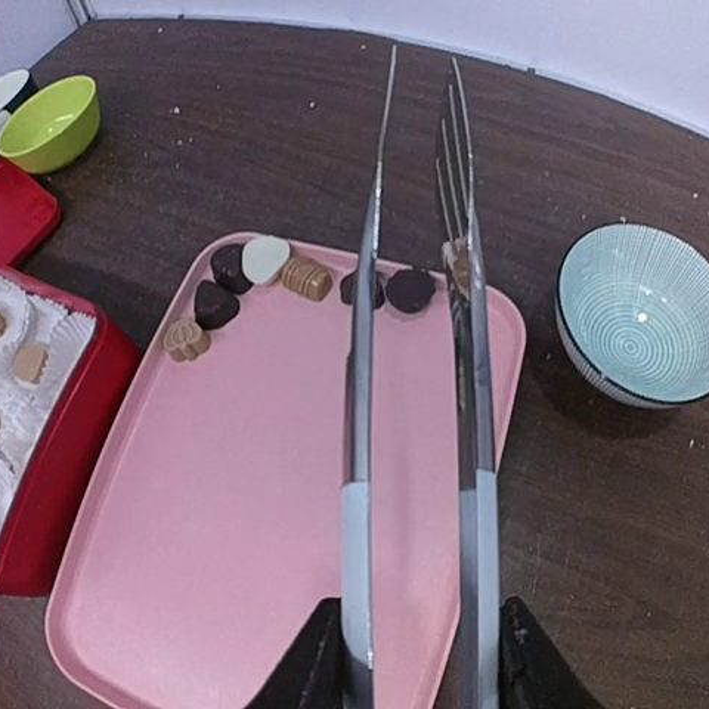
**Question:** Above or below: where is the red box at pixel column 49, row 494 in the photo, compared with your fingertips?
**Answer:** The red box at pixel column 49, row 494 appears above the fingertips in the photo.

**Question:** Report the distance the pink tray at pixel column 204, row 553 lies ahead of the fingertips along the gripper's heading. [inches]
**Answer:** The pink tray at pixel column 204, row 553 lies ahead of the gripper tips, along the gripper axis, by 4.5 inches.

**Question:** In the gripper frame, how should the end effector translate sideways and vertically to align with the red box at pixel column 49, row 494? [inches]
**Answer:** The in-plane displacement from the gripper axis to the red box at pixel column 49, row 494 amounts to 8.1 inches to the left and 2.9 inches down.

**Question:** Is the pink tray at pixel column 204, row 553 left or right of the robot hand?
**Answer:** Relative to the gripper, the pink tray at pixel column 204, row 553 is on the left.

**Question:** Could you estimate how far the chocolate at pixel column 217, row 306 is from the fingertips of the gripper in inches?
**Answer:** The chocolate at pixel column 217, row 306 is located 9.7 inches from the end effector's fingertips.

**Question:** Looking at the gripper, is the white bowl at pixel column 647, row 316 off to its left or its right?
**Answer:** In the photo, the white bowl at pixel column 647, row 316 is found to the right of the gripper.

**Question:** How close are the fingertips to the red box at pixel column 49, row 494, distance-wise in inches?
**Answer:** Distance from the fingertips to the red box at pixel column 49, row 494: 9.6 inches.

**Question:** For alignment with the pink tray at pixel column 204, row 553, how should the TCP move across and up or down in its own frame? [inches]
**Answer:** The in-plane displacement from the gripper axis to the pink tray at pixel column 204, row 553 amounts to 4.6 inches to the left and 4.4 inches down.

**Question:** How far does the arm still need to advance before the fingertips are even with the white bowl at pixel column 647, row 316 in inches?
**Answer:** The white bowl at pixel column 647, row 316 lies ahead of the gripper tips, along the gripper axis, by 8.4 inches.

